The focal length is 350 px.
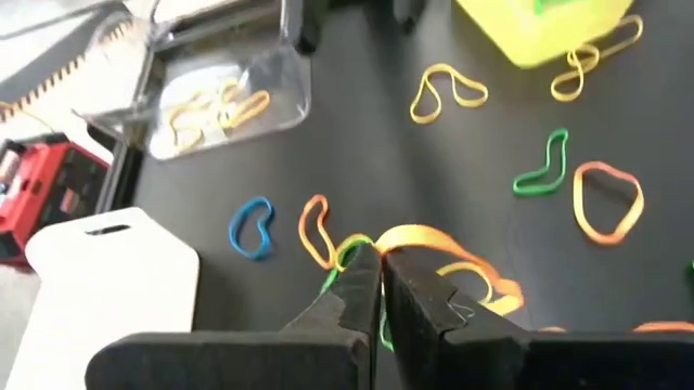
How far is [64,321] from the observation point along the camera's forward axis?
1.088 feet

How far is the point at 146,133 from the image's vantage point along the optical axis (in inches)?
18.42

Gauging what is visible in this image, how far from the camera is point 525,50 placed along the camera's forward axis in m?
0.344

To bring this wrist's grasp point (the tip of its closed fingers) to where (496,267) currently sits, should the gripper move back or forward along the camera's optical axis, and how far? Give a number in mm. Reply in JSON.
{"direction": "forward", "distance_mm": 177}

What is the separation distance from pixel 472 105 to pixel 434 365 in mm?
345

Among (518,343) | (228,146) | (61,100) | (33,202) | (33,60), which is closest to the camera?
(518,343)

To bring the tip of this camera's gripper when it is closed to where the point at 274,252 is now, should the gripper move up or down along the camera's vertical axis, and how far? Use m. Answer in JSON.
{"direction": "down", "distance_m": 0.035}

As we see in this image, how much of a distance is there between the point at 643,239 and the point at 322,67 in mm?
375

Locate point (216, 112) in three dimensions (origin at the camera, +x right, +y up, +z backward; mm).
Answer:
(-177, 114, -463)

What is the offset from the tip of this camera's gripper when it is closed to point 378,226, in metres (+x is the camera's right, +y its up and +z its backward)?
(0.017, -0.008, -0.221)

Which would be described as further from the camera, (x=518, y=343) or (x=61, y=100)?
(x=61, y=100)

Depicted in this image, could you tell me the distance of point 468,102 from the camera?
14.32 inches

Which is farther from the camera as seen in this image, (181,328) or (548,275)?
(181,328)

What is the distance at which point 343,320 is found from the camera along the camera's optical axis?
6.2cm

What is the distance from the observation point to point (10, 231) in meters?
1.196

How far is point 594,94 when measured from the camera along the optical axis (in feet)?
1.086

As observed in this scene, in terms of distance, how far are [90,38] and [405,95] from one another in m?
3.054

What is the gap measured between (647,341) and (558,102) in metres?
0.364

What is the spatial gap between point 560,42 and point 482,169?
0.151 metres

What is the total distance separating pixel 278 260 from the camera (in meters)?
0.343

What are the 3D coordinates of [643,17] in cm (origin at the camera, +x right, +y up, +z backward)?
(29.9, 18.4, -35.5)

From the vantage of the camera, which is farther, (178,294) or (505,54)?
(505,54)

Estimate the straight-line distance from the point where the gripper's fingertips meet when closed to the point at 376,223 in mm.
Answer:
223

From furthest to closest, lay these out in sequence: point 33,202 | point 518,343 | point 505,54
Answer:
point 33,202 → point 505,54 → point 518,343

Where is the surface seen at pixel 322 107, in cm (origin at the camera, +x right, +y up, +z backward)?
(-3.3, 10.8, -41.7)

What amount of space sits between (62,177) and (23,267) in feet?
1.193

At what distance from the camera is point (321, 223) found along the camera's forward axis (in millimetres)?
345
